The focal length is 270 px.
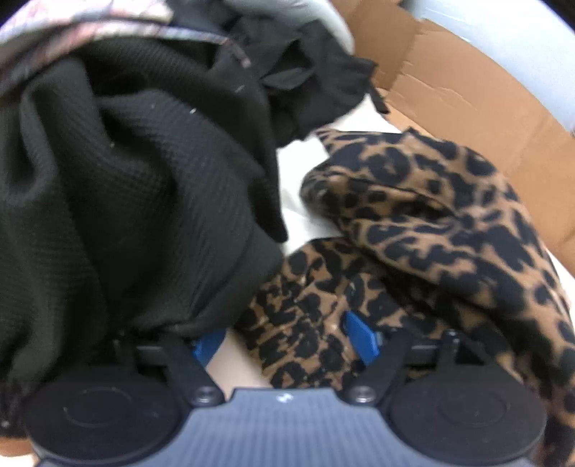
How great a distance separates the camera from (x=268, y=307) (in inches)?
6.25

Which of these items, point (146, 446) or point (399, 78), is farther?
point (399, 78)

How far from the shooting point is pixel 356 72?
27.8 cm

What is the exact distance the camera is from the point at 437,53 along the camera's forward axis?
0.348 metres

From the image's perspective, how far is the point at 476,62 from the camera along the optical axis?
0.302 metres

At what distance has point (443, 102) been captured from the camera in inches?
16.26

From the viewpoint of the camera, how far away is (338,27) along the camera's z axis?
0.264 m

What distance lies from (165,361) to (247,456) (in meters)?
0.049

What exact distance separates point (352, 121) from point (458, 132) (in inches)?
12.25

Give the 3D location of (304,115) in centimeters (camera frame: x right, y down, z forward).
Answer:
(1.9, -14.7, 26.1)

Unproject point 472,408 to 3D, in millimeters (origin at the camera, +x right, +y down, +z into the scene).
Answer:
(49, 42, 48)

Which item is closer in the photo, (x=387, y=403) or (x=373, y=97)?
(x=387, y=403)

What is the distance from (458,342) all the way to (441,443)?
2.25 inches

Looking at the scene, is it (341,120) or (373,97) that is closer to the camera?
(341,120)

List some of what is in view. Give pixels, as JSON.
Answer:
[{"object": "blanket", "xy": [413, 239]}, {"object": "black garment", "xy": [136, 194]}, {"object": "leopard-print garment", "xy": [431, 223]}]

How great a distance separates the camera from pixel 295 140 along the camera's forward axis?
0.271 meters

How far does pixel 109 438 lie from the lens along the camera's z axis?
0.126 ft

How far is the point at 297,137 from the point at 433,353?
0.252 m
